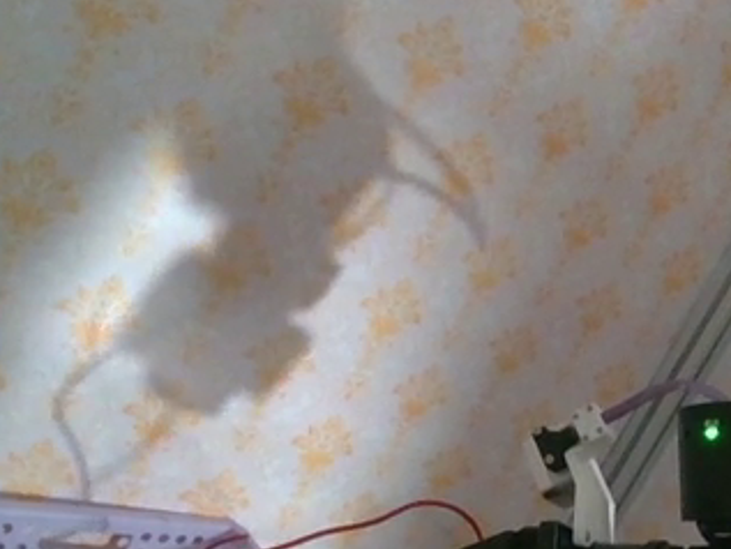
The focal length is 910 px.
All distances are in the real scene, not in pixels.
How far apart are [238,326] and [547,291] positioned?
0.281 meters

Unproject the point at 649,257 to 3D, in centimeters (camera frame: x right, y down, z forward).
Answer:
(25.8, -1.5, 82.1)

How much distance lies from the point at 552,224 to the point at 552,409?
194mm

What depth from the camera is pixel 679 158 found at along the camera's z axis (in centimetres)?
78.8

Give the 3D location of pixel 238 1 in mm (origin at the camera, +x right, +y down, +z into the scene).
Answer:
(-76, -163, 553)

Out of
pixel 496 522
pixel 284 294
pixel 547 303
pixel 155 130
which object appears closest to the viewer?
pixel 155 130

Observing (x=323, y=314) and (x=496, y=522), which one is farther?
(x=496, y=522)

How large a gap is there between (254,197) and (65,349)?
6.22 inches

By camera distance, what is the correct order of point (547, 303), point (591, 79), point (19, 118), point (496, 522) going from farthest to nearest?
point (496, 522) > point (547, 303) > point (591, 79) > point (19, 118)

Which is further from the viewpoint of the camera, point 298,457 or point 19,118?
point 298,457

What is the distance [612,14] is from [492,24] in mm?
109

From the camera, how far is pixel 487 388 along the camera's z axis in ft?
2.596

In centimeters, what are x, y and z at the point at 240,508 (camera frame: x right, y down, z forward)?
(-9.8, 18.5, 71.1)

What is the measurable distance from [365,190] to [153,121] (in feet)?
0.532

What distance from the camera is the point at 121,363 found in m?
0.610

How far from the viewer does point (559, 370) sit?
2.705 feet

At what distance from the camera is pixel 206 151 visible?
581mm

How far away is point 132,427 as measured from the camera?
2.081 ft

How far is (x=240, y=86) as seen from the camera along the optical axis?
0.574m

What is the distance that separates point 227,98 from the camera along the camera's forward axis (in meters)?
0.573

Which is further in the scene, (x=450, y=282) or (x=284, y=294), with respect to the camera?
(x=450, y=282)

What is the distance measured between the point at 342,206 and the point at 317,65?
0.335 feet

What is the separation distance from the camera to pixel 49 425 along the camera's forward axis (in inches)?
23.70
